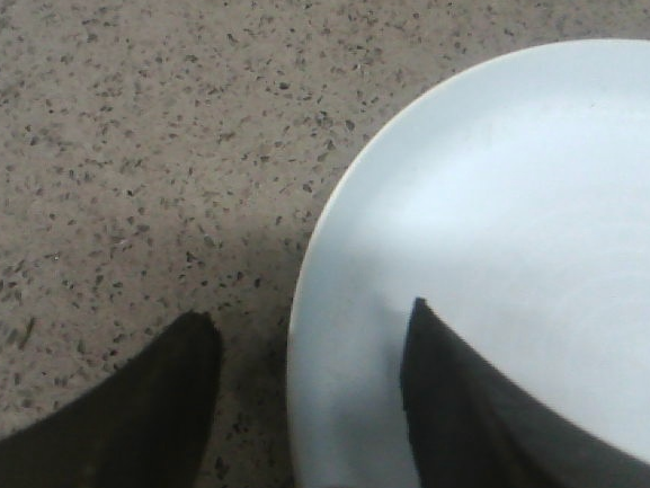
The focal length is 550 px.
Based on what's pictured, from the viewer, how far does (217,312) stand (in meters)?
0.143

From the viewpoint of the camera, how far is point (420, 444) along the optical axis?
113 mm

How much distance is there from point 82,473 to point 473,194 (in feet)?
0.411

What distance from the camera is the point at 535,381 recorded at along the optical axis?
0.461 ft

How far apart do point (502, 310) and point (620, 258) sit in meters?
0.038

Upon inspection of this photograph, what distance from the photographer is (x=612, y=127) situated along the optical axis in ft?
0.560

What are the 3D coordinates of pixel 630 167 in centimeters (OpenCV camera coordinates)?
(9.0, -2.3, 16.7)

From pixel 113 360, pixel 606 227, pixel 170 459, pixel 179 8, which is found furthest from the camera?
pixel 179 8

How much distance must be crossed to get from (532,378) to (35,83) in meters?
0.165

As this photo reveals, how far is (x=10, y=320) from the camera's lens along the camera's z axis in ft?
0.456

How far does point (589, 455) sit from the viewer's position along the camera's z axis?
7.3 cm

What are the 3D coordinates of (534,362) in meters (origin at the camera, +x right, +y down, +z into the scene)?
(0.053, 0.030, 0.143)

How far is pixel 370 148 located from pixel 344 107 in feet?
0.114

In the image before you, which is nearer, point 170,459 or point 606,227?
point 170,459

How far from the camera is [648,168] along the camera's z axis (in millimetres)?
167

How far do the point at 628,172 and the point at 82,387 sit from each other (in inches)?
6.34

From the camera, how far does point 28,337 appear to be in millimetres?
138

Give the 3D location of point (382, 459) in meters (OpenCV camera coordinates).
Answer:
(0.013, 0.050, 0.130)

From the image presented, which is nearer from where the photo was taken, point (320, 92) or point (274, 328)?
point (274, 328)

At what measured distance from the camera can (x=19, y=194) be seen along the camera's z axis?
6.01 inches

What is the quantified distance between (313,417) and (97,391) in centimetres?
5.9

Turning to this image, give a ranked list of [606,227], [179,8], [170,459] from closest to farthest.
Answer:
[170,459] → [606,227] → [179,8]

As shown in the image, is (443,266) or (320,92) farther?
(320,92)
